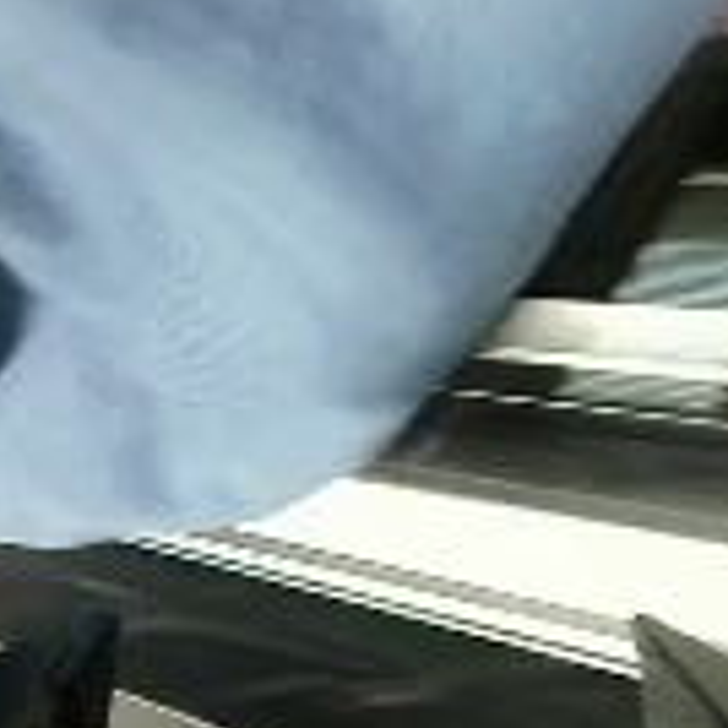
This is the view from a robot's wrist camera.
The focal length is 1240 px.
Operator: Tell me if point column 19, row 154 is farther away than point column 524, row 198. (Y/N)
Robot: Y
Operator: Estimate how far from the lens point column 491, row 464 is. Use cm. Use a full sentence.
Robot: From the viewpoint of this photo, point column 491, row 464 is 21.1 centimetres away.
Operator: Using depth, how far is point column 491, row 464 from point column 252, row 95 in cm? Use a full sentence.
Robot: The straight-line distance between point column 491, row 464 and point column 252, row 95 is 9.2 centimetres.
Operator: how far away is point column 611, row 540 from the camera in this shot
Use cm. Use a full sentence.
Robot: Point column 611, row 540 is at a depth of 20.8 centimetres.
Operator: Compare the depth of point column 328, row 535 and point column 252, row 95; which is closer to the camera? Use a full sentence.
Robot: In the comparison between point column 328, row 535 and point column 252, row 95, the closer to the camera is point column 252, row 95.
